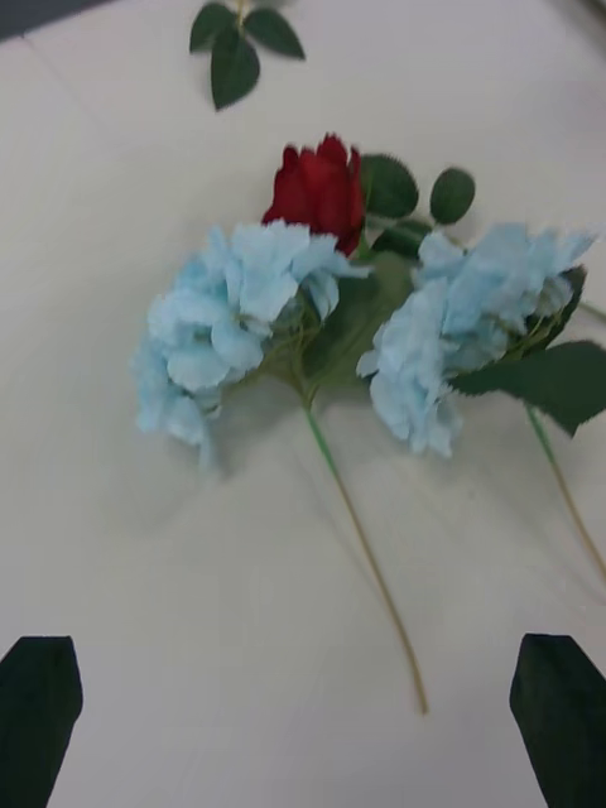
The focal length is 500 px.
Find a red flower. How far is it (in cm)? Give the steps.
Pixel: (325, 190)
Endpoints: (276, 173), (362, 202)
Size in pixels = √((362 - 276)² + (202 - 173)²) = 91 px
Physical size ≈ 6.2 cm
Depth = focal length · physical size / size in pixels = 500 · 6.2 / 91 = 34.1 cm
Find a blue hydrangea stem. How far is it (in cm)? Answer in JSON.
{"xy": [314, 424], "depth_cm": 33.2}
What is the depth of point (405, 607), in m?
0.314
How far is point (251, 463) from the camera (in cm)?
31.9
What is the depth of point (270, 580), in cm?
30.2
